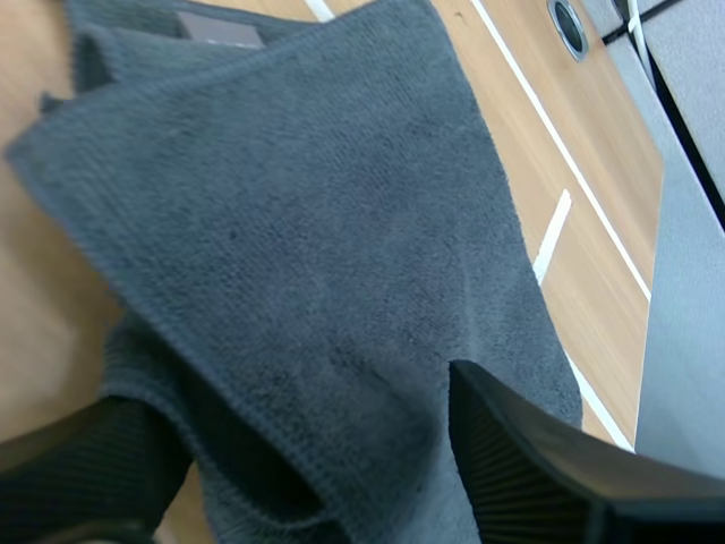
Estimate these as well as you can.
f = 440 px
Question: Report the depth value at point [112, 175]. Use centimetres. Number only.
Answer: 8.5

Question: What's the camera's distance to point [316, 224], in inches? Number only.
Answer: 4.6

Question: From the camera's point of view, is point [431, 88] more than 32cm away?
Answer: nope

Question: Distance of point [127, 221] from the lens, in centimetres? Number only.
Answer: 8.6

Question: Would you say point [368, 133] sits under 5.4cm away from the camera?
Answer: nope

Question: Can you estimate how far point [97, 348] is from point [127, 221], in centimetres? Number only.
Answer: 4.0

